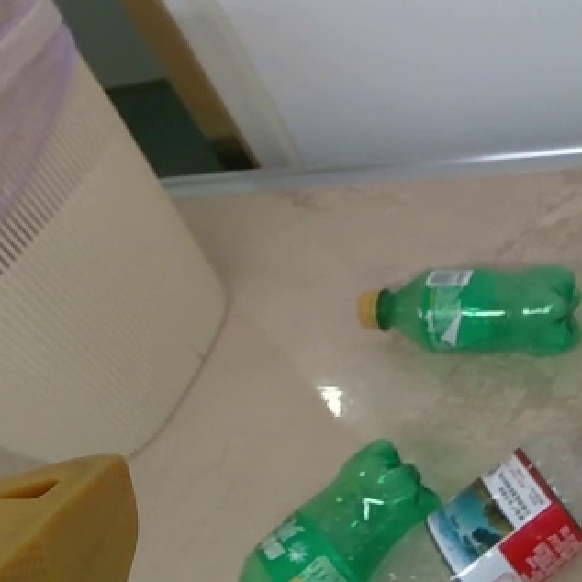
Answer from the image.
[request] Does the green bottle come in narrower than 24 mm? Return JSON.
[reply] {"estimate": false}
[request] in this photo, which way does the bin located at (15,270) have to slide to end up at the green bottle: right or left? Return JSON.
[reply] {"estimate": "right"}
